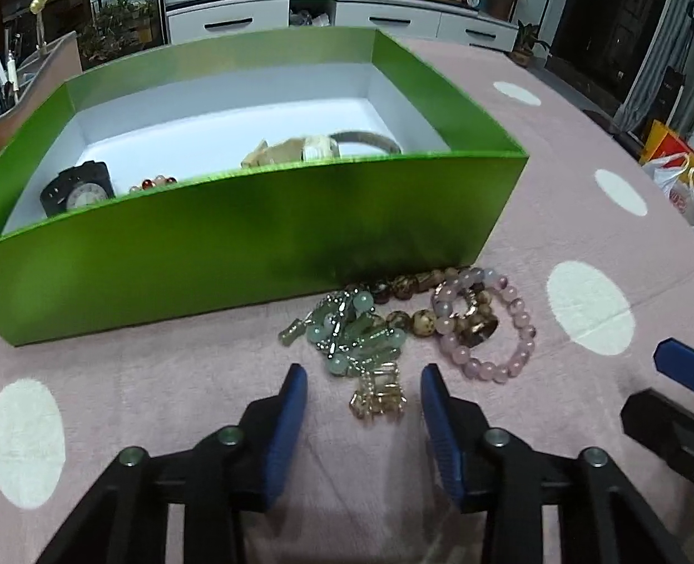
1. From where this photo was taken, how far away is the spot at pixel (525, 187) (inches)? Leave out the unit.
9.0
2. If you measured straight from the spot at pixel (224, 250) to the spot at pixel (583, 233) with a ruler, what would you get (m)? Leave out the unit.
0.236
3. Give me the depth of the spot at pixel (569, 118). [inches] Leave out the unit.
13.7
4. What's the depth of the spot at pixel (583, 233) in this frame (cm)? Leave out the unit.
20.6
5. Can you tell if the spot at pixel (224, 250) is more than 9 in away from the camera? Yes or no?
No.
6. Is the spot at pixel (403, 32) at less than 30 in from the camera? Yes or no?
No.
